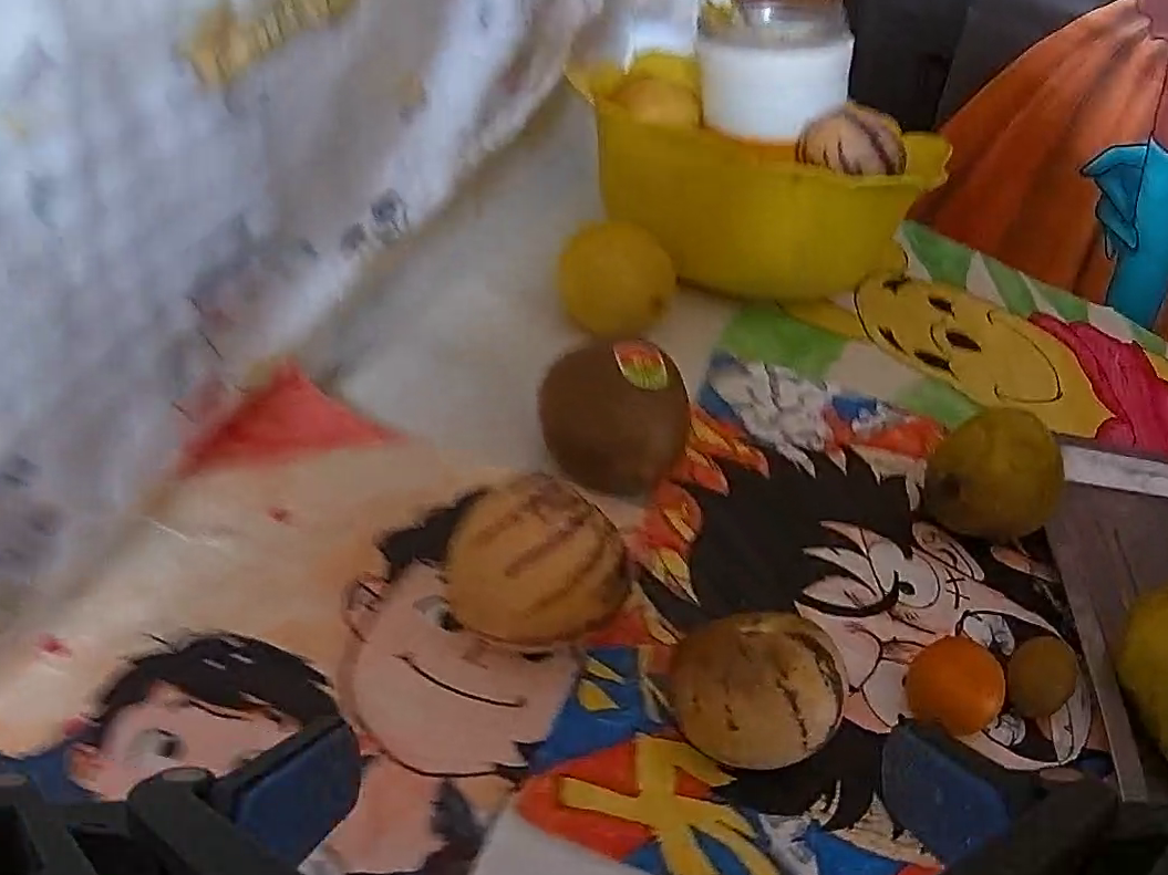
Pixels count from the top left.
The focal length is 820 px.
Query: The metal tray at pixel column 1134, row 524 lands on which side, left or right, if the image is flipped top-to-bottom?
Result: right
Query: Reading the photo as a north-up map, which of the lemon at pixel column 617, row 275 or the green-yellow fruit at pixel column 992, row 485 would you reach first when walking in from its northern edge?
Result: the lemon
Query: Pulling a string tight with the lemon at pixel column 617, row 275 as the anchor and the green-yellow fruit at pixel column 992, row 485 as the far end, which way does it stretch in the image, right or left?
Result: right
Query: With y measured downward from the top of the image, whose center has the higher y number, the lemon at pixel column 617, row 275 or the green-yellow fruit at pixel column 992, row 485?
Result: the green-yellow fruit
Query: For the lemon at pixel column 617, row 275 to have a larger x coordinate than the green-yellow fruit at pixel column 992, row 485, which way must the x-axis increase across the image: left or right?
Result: left
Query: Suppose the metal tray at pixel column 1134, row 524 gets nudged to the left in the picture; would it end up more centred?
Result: yes
